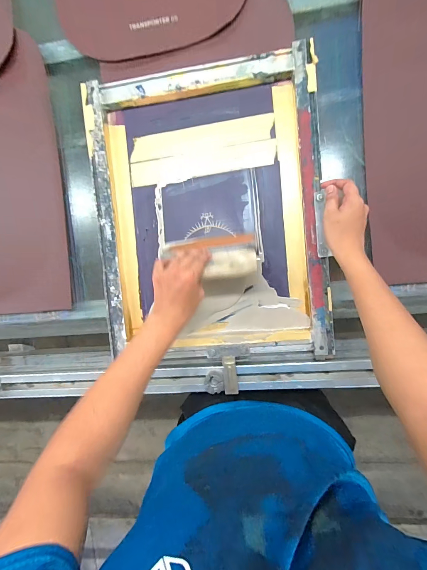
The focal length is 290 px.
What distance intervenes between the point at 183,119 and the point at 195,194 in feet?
0.501

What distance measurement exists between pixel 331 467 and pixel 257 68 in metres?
0.627

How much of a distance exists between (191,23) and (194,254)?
1.539 feet

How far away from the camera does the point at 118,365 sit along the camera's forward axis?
395 millimetres

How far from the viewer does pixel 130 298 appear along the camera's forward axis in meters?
0.599

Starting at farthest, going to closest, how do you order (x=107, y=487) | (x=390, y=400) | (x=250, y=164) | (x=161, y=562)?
(x=107, y=487), (x=250, y=164), (x=390, y=400), (x=161, y=562)

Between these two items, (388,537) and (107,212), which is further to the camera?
(107,212)

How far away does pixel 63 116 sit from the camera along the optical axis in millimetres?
598

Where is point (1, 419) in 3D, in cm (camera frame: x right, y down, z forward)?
(-124.9, 79.1, 169.4)

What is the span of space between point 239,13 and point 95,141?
369mm

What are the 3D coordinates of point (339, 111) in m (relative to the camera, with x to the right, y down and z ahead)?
(0.232, -0.318, 0.528)

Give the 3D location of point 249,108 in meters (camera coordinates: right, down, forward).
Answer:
(0.069, -0.338, 0.551)

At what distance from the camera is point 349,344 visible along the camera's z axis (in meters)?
0.578

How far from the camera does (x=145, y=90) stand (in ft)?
1.815

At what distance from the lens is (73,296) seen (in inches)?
24.21

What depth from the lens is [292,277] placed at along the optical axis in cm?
56.5

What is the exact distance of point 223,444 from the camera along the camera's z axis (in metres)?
0.345

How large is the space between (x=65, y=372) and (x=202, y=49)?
728 millimetres

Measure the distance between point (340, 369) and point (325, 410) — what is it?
8.5 centimetres

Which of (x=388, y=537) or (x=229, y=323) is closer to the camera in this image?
(x=388, y=537)

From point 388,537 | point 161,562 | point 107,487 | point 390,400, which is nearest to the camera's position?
point 161,562

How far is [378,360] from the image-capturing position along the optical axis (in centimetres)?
38.0
